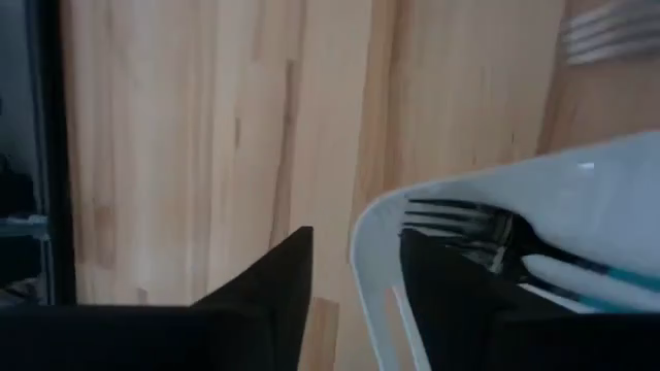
my fingertips and the fork at (x=615, y=31), less than 30 cm apart? Yes
